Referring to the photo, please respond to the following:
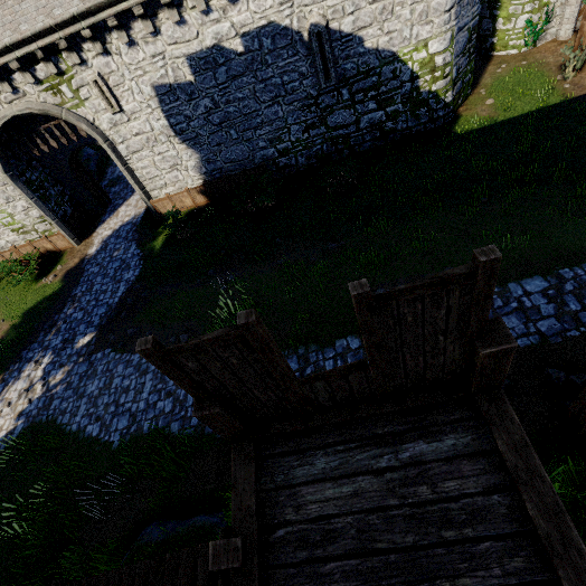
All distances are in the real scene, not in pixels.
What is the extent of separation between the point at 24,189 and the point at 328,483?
62.2ft

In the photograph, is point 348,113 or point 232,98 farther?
point 348,113

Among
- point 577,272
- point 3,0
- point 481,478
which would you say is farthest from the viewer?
point 3,0

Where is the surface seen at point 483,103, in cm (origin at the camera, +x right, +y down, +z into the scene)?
(866, -865, 1636)

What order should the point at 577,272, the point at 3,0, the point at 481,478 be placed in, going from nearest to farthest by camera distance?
the point at 481,478, the point at 577,272, the point at 3,0

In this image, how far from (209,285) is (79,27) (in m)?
9.74

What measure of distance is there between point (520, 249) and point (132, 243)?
1615 cm

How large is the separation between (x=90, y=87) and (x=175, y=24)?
13.7 feet

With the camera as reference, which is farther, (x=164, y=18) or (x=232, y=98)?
(x=232, y=98)

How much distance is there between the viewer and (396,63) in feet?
46.3

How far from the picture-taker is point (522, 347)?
688 cm

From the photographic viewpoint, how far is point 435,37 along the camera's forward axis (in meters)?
13.6

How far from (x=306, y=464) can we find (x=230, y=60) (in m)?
14.4

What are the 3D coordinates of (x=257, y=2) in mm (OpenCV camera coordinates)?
(-1233, -10054, 12123)

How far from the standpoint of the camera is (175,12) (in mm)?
11947

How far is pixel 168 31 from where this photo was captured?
40.8 ft

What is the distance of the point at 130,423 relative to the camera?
1049 centimetres

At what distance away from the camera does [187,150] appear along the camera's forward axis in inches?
623

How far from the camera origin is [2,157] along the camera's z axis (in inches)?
590

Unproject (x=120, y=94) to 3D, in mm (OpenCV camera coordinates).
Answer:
(-6835, -7848, 13751)

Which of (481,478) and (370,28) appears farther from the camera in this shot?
(370,28)

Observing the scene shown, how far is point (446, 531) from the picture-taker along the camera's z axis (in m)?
3.61

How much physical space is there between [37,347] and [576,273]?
1821 cm
